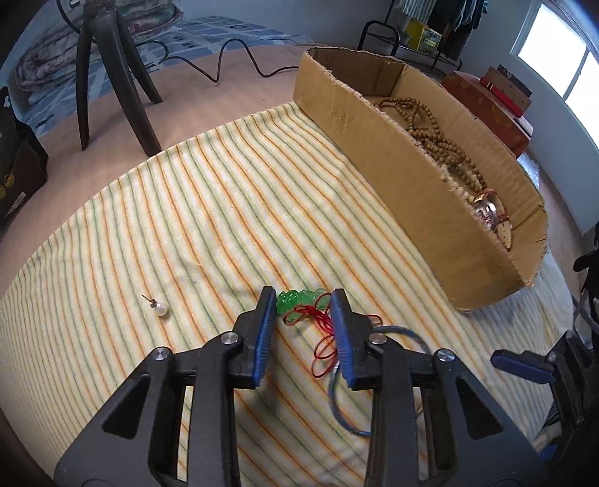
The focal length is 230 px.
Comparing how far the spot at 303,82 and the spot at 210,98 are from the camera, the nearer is the spot at 303,82.
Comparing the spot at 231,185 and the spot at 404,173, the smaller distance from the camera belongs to the spot at 404,173.
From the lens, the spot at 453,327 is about 13 centimeters away.
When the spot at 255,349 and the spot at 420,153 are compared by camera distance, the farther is the spot at 420,153.
